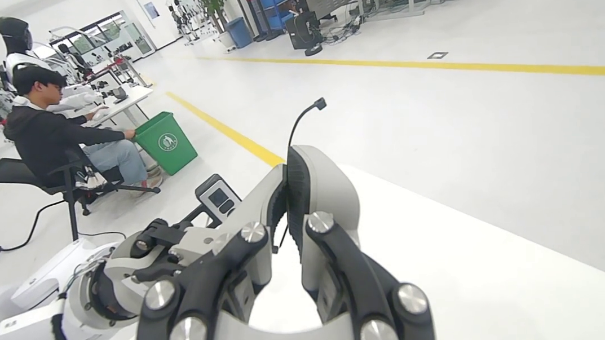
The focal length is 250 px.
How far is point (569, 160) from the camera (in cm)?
107.2
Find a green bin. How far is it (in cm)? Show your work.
Position in the image: (160, 136)
Edge pixels: (149, 119), (180, 168)
Size in the image = √((180 − 149)² + (168 − 119)²) = 58 px
Real size ≈ 49.8 cm
Distance from the camera = focal length × real size ÷ size in the image = 250 × 49.8 ÷ 58 = 214.7 cm
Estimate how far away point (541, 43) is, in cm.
173.0
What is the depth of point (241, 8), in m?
4.743
